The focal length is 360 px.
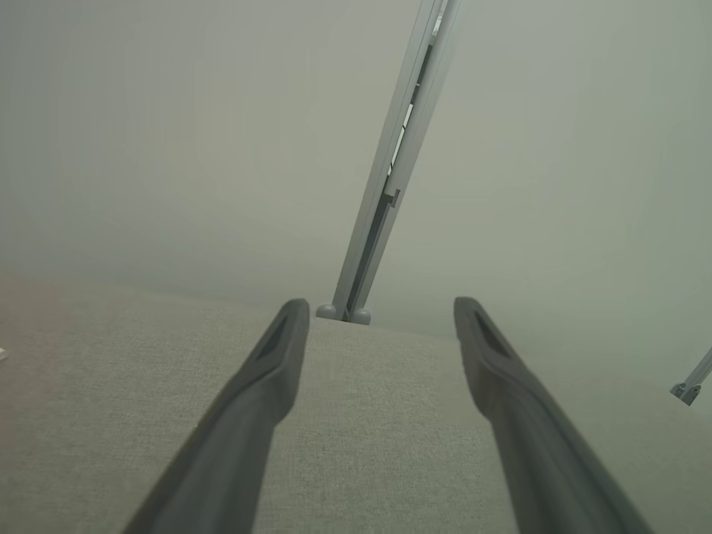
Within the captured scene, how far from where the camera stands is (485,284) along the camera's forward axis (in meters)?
0.778

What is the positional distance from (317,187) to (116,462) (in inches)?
20.21

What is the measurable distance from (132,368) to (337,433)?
6.62 inches

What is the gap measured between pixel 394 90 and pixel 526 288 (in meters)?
0.502

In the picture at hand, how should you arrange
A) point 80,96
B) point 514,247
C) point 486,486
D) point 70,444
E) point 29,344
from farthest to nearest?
1. point 514,247
2. point 80,96
3. point 29,344
4. point 486,486
5. point 70,444

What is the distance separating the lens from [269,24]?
554mm

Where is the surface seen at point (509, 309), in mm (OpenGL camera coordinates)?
(353, -98, -810)

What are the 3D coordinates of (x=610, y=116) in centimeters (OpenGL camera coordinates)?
(48.1, 28.7, -65.2)

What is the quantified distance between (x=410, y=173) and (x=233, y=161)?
0.305 metres

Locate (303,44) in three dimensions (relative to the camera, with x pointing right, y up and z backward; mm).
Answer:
(-78, 337, -568)

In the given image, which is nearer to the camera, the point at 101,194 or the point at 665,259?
the point at 101,194

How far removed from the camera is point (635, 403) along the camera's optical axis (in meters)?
0.468

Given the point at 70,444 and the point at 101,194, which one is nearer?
the point at 70,444

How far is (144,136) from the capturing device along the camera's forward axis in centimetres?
59.9

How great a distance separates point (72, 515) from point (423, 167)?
0.635 metres

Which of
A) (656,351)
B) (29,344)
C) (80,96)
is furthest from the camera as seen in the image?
(656,351)

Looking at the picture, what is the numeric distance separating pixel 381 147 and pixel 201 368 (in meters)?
0.475

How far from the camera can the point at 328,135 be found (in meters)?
0.624

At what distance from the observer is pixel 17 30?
0.526 m

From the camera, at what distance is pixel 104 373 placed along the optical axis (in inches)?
11.05

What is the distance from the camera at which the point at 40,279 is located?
0.389 m

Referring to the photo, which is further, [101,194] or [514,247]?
[514,247]

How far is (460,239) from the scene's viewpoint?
73.1cm
